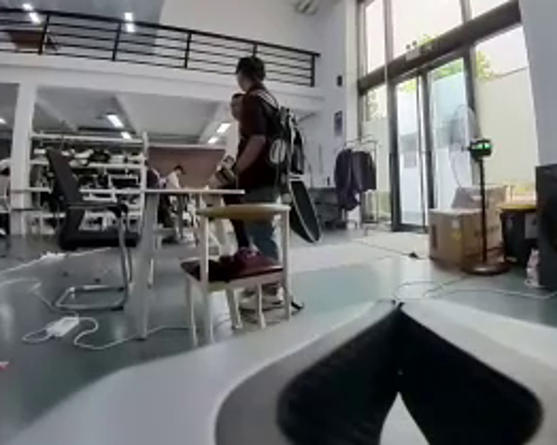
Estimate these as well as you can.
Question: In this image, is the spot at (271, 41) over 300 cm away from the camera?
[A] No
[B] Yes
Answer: B

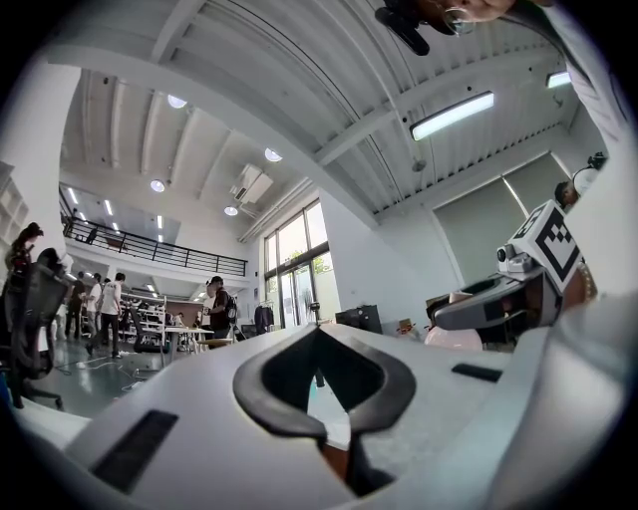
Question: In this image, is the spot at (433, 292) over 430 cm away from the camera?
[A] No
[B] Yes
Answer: A

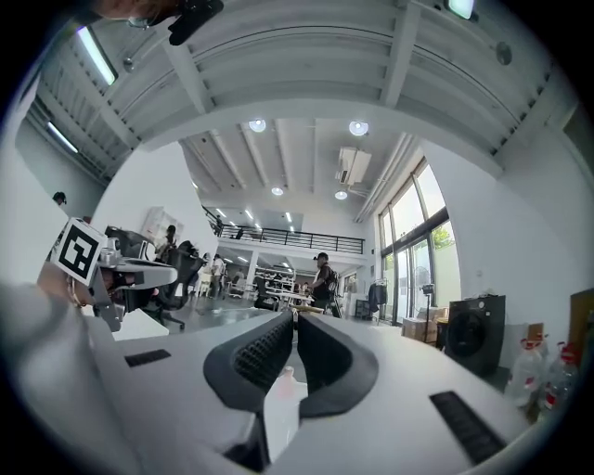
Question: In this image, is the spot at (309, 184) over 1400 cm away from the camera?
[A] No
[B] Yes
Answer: A

